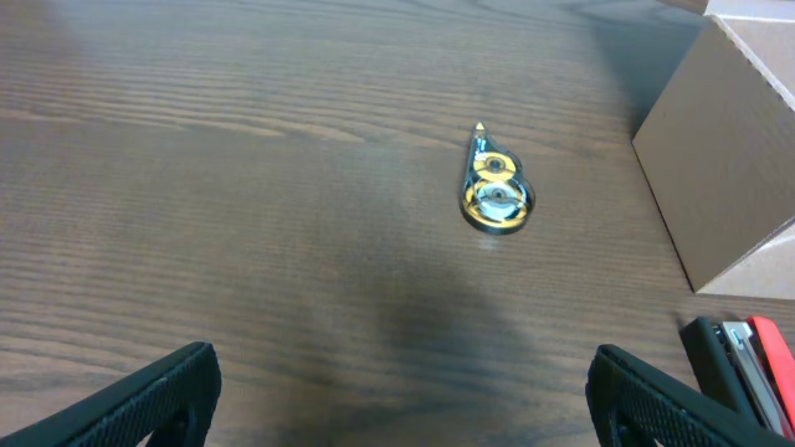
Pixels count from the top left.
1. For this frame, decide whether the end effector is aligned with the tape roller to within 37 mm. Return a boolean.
false
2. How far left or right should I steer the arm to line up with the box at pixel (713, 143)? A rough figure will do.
right 179 mm
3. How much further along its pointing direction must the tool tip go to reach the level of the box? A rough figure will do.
155 mm
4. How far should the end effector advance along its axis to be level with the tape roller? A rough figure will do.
169 mm
